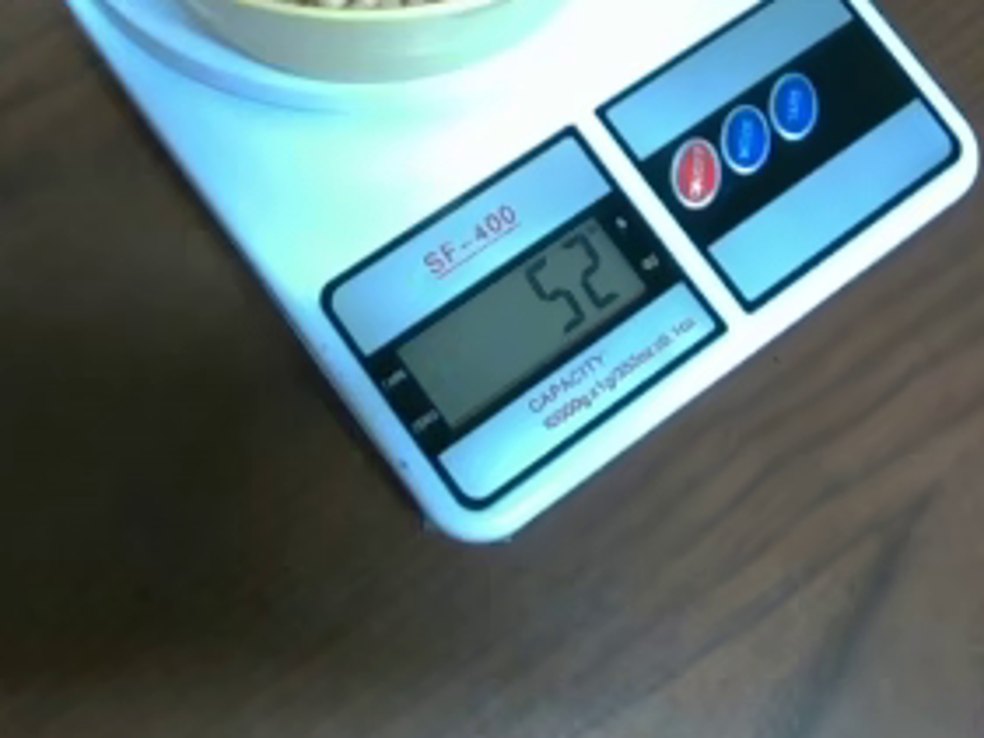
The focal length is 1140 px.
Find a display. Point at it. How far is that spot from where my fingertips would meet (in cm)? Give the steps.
Where the fingertips would meet: pixel (459, 703), depth: about 9.5 cm
Display: pixel (569, 288), depth: about 23.9 cm
Ahead = object depth - fingertip depth = 23.9 - 9.5 = 14.4 cm
Right of the fingertips: about 2.2 cm
Down from the fingertips: about -3.7 cm
Total distance = sqrt(ahead^2 + right^2 + down^2) = sqrt(14.4^2 + 2.2^2 + (-3.7)^2) = 15.0 cm
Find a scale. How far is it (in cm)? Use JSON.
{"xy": [537, 229], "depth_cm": 24.2}
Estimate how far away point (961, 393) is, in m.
0.254
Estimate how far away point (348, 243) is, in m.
0.236
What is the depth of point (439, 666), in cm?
22.9
